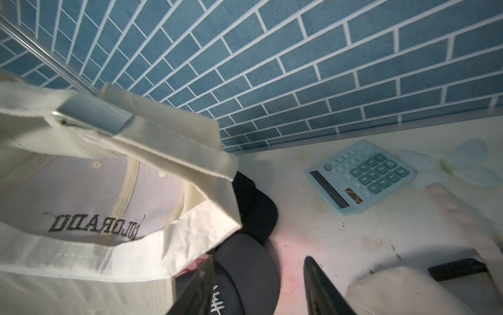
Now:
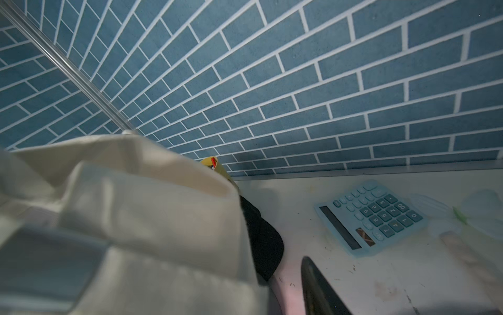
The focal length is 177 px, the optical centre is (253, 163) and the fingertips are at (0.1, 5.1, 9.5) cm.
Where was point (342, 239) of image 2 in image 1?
[332, 200]
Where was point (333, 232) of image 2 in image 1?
[324, 195]
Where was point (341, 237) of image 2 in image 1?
[331, 199]
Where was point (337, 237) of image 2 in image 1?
[327, 199]
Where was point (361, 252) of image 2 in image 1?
[349, 210]
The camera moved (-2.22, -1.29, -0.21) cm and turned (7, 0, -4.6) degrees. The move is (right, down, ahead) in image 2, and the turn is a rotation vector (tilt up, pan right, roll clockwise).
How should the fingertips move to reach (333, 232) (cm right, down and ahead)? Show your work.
Same point in image 1: (324, 195)
Lens distortion: small, but non-square pixels can throw off triangulation
Depth by eye ≈ 31.3 cm
Right of the camera ≈ 14.2 cm
Down from the camera ≈ 11.5 cm
From the fingertips = (right, down, depth) − fingertips = (14.2, 11.5, 31.3) − (0.1, 5.1, 9.5) = (14.1, 6.4, 21.8) cm
Between the fingers? no
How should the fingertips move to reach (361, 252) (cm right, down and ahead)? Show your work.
Same point in image 1: (349, 210)
Lens distortion: small
With the camera's turn undone = (349, 210) rotated by (-7, 0, 4.6) degrees = (348, 242)
Shift in x = 348 − 361 = -13 px
Pixels from centre = 348 − 253 = 95 px
Depth = (focal length × move right − pixels from centre × move ahead) / shift = (177 × (-2.22) − 95 × (-0.21)) / (-13) = (-392.94 − (-19.95)) / (-13) = -372.99 / (-13) = 28.7 cm
Right of the camera ≈ 17.5 cm
Down from the camera ≈ 13.5 cm
From the fingertips = (right, down, depth) − fingertips = (17.5, 13.5, 28.7) − (0.1, 5.1, 9.5) = (17.4, 8.4, 19.2) cm
Between the fingers? no
